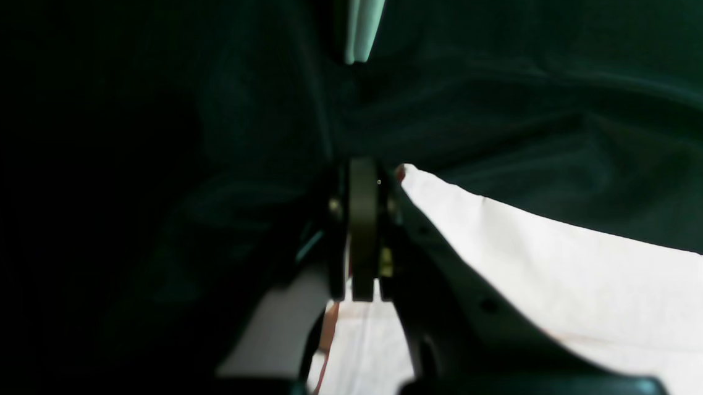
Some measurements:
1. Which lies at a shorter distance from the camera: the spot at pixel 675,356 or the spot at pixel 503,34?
The spot at pixel 675,356.
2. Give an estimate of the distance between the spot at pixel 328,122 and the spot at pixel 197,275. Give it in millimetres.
About 153 mm.
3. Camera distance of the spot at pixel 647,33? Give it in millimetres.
About 263 mm.
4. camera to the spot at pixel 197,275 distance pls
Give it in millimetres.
About 255 mm.
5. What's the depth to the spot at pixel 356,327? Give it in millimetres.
About 251 mm.
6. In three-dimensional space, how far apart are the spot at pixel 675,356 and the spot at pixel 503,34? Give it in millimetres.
About 262 mm.
